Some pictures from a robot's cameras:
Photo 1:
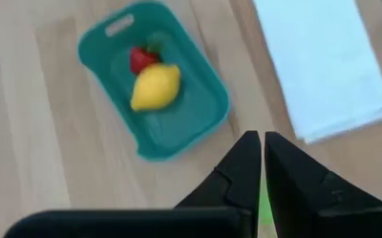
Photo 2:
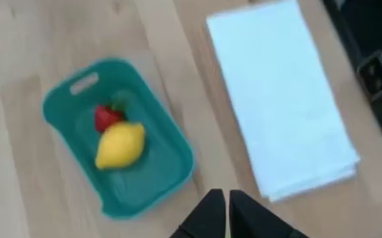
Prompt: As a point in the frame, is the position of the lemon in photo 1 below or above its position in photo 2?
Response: above

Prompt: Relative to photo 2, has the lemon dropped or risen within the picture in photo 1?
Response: risen

